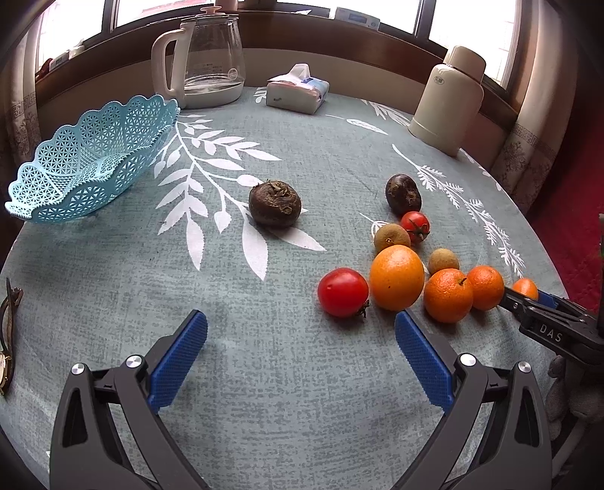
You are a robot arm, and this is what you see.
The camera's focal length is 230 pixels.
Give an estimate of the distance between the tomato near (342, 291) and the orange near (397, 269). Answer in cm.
3.6
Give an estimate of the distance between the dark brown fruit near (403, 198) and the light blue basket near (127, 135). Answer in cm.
33.1
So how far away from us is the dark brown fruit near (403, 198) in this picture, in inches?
7.8
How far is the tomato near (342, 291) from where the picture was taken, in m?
0.123
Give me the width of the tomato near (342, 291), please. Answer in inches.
1.1
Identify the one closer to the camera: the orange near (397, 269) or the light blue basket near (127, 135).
orange
